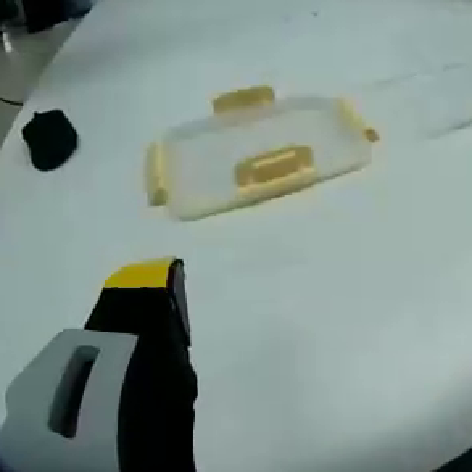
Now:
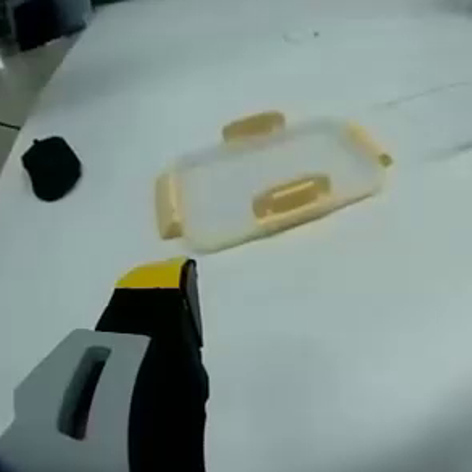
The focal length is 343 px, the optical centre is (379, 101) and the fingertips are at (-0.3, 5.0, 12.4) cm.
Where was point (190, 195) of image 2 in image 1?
[177, 164]
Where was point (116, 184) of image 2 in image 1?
[110, 155]
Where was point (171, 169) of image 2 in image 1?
[161, 140]
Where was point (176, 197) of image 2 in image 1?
[163, 165]
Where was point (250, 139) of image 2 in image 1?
[240, 112]
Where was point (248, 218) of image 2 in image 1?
[231, 186]
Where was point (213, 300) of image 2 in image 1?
[192, 265]
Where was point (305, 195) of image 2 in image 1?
[287, 166]
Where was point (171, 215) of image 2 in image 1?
[157, 182]
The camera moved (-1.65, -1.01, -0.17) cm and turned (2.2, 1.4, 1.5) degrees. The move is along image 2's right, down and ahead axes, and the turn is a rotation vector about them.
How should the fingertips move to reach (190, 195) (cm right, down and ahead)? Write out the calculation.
Match in image 1: (177, 164)
Lens distortion: too large to triangulate
Depth ~ 24.4 cm
Right of the camera ~ -15.6 cm
Down from the camera ~ 7.8 cm
From the fingertips = (right, down, depth) - fingertips = (-15.6, 7.8, 24.4) - (-0.3, 5.0, 12.4) = (-15.3, 2.8, 12.0) cm
Between the fingers? no
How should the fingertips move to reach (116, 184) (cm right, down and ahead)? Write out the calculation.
Match in image 1: (110, 155)
Lens distortion: too large to triangulate
Depth ~ 23.5 cm
Right of the camera ~ -23.8 cm
Down from the camera ~ 7.5 cm
From the fingertips = (right, down, depth) - fingertips = (-23.8, 7.5, 23.5) - (-0.3, 5.0, 12.4) = (-23.5, 2.5, 11.1) cm
Between the fingers? no
